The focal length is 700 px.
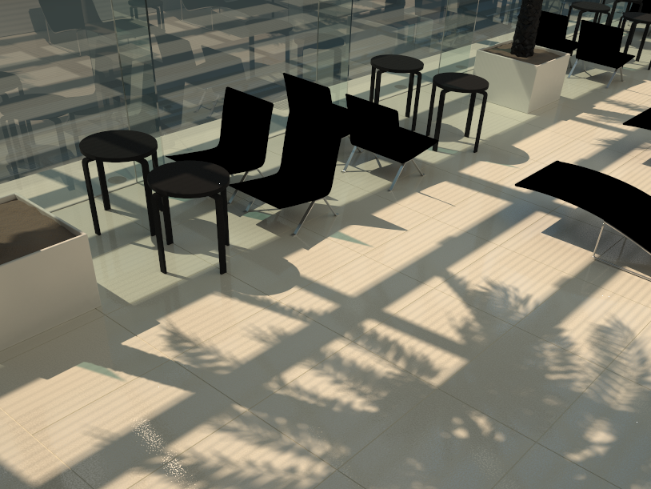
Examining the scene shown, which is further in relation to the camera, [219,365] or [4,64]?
[4,64]

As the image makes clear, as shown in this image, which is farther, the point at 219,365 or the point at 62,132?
the point at 62,132

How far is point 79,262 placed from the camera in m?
5.49

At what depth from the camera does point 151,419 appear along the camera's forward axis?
460 centimetres

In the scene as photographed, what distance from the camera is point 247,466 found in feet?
14.0

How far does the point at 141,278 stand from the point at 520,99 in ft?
21.8

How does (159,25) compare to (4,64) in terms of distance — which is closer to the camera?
(4,64)

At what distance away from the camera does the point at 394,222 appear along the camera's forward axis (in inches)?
289

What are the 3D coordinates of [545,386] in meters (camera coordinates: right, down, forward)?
(1.65, 1.04, 5.09)

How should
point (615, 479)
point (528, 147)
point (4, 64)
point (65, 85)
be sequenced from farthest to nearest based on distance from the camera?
1. point (528, 147)
2. point (65, 85)
3. point (4, 64)
4. point (615, 479)

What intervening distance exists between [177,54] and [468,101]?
4.79m

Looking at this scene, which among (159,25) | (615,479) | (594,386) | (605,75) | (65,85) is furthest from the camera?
(605,75)

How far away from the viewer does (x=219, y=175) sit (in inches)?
244

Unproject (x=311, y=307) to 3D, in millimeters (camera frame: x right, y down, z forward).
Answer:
(-119, 527, 5885)

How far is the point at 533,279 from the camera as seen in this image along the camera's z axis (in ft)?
21.2

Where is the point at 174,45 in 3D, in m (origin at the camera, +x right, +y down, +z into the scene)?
(-1.52, -1.96, 7.70)

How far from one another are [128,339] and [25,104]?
102 inches

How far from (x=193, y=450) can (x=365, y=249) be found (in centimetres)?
302

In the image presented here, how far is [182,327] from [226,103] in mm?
3206

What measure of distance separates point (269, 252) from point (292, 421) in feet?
7.66

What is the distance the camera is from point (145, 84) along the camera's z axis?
712cm

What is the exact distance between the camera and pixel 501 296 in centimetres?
617

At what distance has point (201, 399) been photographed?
480 cm
